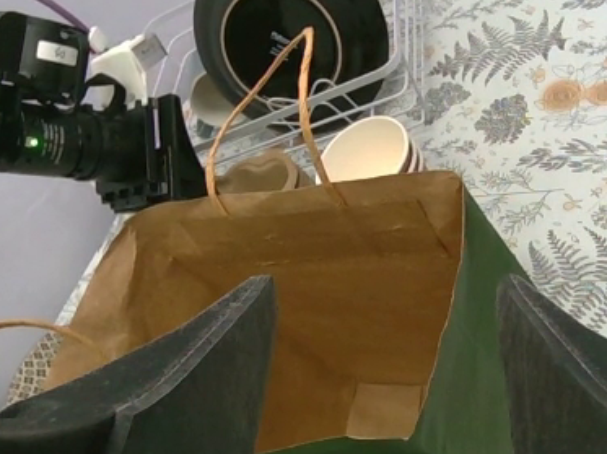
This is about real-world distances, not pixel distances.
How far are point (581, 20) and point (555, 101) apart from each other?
107 millimetres

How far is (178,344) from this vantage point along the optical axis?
10.5 cm

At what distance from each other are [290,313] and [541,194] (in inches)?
10.29

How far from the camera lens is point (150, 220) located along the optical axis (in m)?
0.382

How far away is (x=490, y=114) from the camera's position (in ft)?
2.058

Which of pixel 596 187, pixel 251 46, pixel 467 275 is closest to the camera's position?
pixel 467 275

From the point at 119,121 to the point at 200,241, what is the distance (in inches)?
9.25

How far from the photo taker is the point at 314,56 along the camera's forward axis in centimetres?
67.1

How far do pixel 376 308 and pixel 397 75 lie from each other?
1.331 feet

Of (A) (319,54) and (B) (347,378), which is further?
(A) (319,54)

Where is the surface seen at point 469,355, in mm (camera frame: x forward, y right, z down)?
(235, 62, 48)

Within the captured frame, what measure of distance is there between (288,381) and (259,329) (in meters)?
0.348

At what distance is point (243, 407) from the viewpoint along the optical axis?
0.125 meters

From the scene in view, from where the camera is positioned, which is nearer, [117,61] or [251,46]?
[117,61]

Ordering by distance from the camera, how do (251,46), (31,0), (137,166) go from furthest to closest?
(31,0) → (251,46) → (137,166)

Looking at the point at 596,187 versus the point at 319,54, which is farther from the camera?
the point at 319,54

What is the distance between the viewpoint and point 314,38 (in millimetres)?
661

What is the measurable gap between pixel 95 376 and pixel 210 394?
1.8 cm

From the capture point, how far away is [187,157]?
614 millimetres

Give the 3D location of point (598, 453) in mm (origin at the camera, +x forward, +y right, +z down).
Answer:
(74, 36, 28)

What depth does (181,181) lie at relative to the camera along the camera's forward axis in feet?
1.970

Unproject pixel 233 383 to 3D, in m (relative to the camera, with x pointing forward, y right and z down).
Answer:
(0.116, -0.012, 0.028)

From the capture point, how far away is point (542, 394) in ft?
0.333
